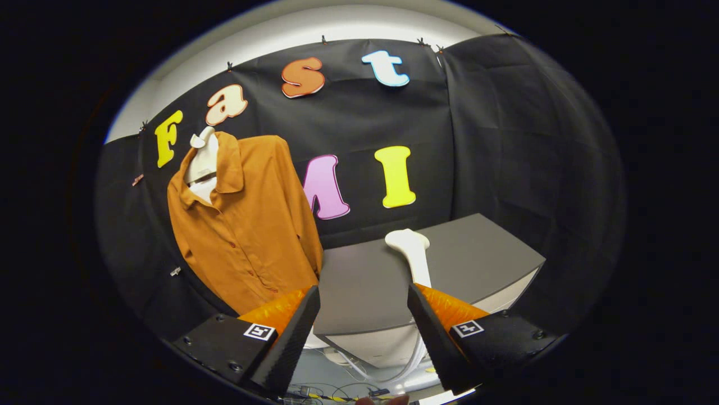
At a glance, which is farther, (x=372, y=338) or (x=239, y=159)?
(x=239, y=159)

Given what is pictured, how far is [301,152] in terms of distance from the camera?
27.55 inches

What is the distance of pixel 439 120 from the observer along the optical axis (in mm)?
750

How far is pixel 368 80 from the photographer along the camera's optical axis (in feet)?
2.017

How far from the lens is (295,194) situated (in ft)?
1.173

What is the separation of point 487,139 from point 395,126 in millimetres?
451

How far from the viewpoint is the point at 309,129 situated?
66.9 cm

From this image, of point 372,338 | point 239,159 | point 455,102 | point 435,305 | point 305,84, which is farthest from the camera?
point 455,102

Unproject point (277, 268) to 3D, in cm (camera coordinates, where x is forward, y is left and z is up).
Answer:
(37.9, 20.6, -15.8)

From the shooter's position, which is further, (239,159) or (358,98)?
(358,98)

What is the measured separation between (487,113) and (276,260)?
103.9 centimetres

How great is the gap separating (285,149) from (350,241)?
65.7 centimetres

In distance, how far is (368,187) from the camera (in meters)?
0.815

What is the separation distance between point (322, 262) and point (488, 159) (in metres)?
0.862

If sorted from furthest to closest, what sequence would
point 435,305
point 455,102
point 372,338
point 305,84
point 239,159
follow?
point 455,102 → point 305,84 → point 239,159 → point 372,338 → point 435,305

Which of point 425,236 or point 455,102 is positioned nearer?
point 425,236

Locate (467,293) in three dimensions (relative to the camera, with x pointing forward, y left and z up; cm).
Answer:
(28.3, -19.9, -18.5)

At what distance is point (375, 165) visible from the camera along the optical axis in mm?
782

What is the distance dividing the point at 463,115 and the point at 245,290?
118.7cm

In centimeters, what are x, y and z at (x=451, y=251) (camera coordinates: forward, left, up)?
(41.5, -21.9, -11.8)

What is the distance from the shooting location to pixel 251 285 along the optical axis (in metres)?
0.385

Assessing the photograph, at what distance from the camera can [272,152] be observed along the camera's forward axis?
0.327m

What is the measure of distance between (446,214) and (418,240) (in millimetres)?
641
